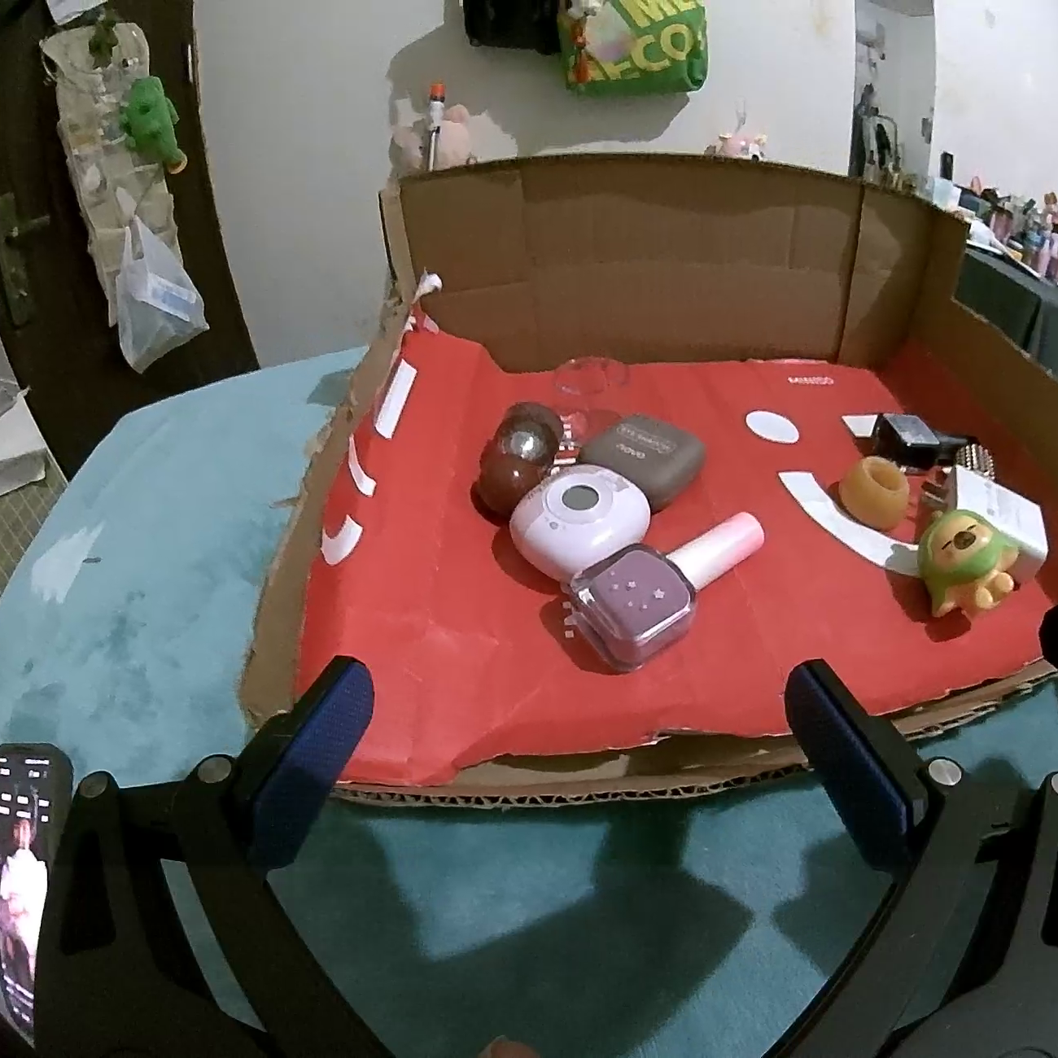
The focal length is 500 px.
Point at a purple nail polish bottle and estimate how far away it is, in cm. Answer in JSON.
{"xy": [638, 599], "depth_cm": 16.1}
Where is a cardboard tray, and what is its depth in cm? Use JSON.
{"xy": [662, 253], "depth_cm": 26.5}
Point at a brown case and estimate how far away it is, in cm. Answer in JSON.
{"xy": [646, 456], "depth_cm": 21.5}
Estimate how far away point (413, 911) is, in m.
0.106
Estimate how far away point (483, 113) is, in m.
0.892
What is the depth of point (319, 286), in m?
1.164
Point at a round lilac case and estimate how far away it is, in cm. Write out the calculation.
Position in the image: (579, 519)
Edges: (519, 552), (635, 484)
Size in the image = sqrt((635 - 519)^2 + (552 - 484)^2) = 134 px
Physical size: about 5.2 cm
Depth = focal length * physical size / size in the image = 500 * 5.2 / 134 = 19.4 cm
